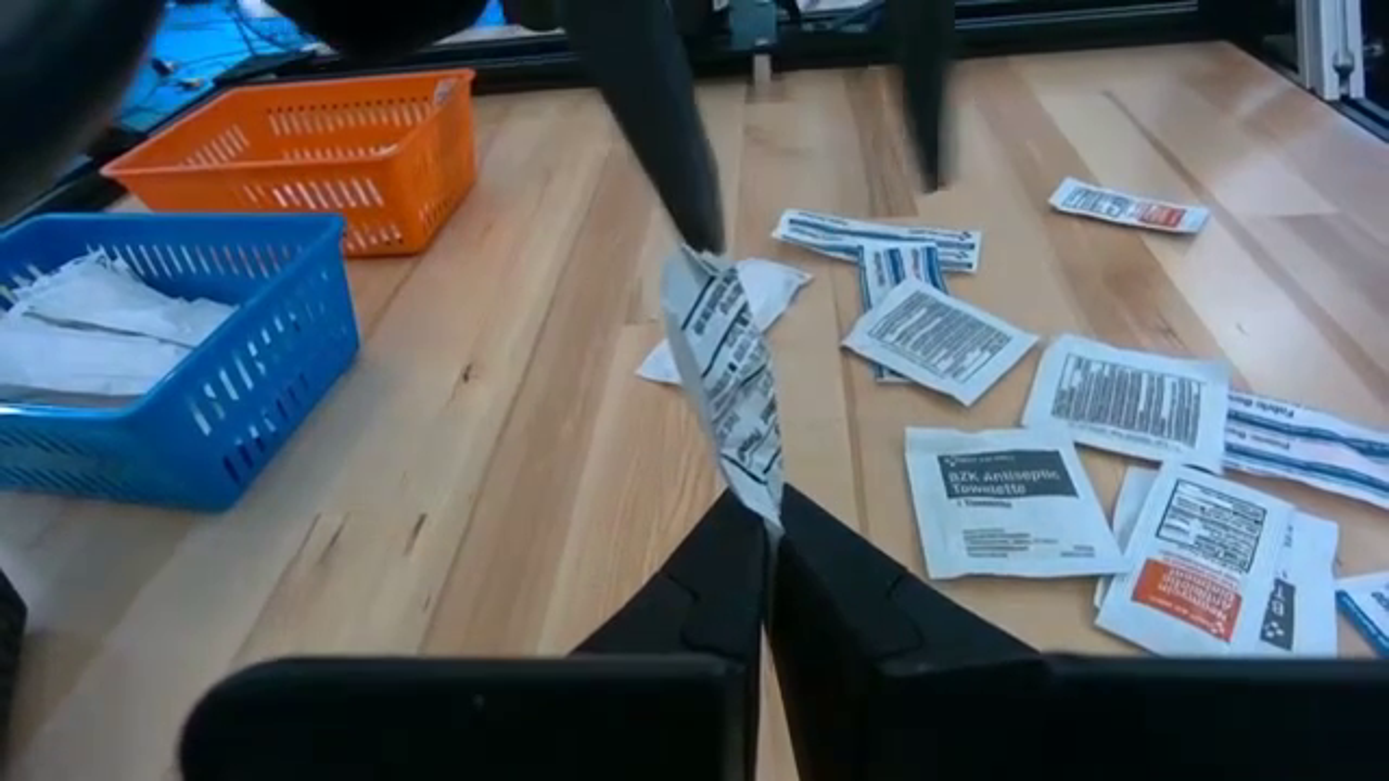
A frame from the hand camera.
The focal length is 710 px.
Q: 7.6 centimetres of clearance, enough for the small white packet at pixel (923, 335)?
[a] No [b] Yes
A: [b] Yes
